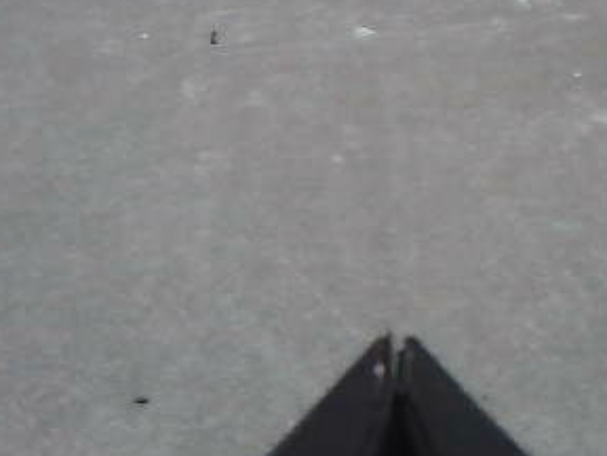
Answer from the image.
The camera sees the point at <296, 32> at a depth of 48 cm.
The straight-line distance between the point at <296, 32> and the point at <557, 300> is 23 cm.
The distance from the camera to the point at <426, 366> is 12 cm.
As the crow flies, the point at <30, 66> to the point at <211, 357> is 21 cm.
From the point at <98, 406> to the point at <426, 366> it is 18 cm.
